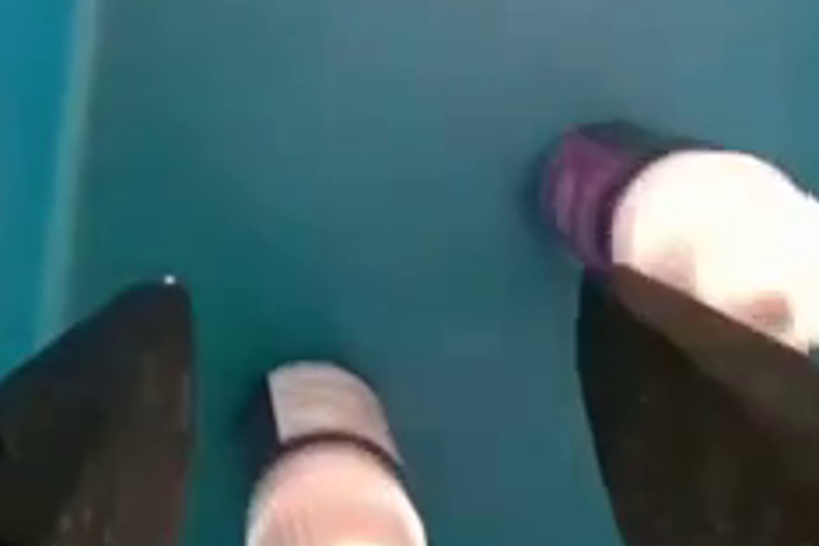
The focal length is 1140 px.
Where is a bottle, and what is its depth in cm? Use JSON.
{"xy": [334, 530], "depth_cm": 10.6}
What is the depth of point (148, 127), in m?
0.133
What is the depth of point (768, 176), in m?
0.111
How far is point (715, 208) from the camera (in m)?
0.109
